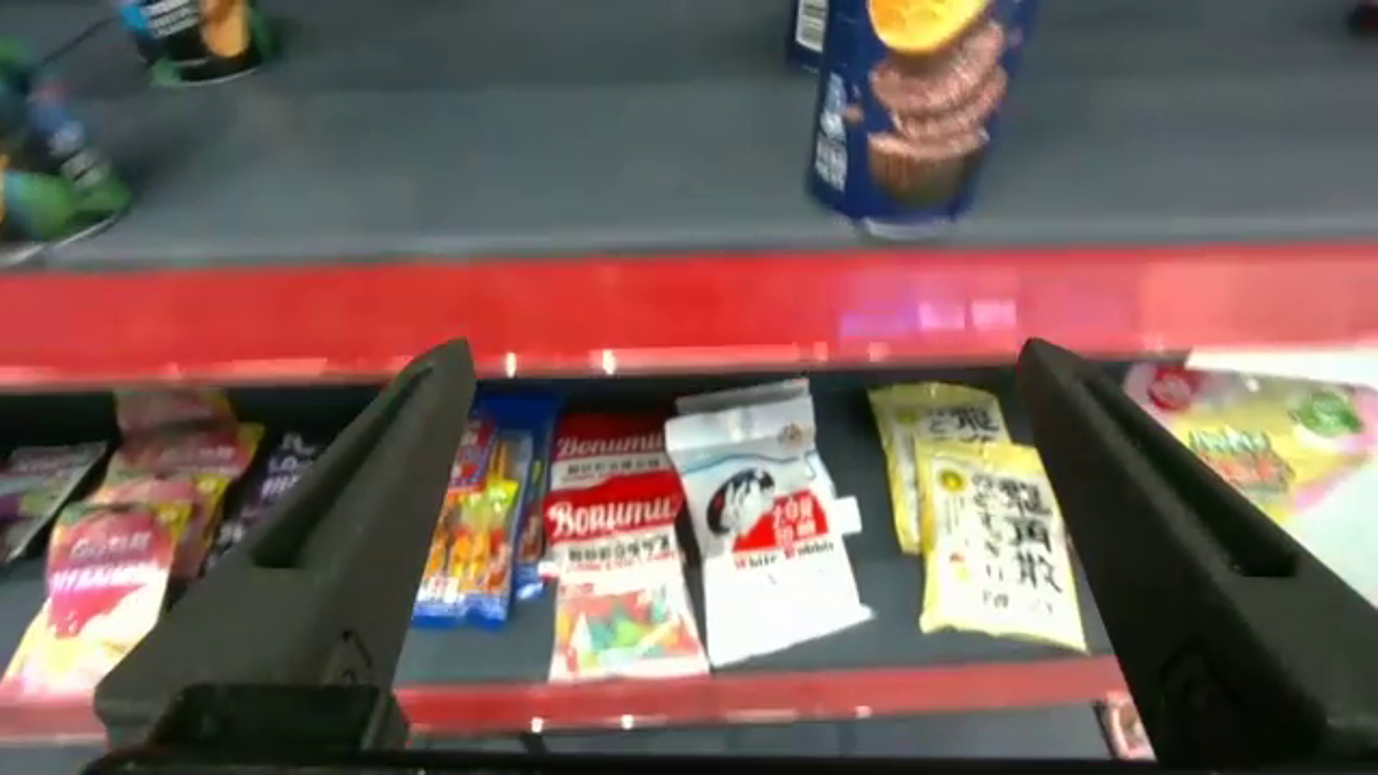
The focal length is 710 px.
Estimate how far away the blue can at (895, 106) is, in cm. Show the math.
Actual size ~ 5.9 cm
Opposite edges: (818, 98), (996, 117)
Apparent size = sqrt((996 - 818)**2 + (117 - 98)**2) = 179 px
Distance = focal length * actual size / apparent size = 710 * 5.9 / 179 = 23.4 cm
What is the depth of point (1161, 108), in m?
0.333
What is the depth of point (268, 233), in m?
0.271
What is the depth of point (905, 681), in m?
0.578
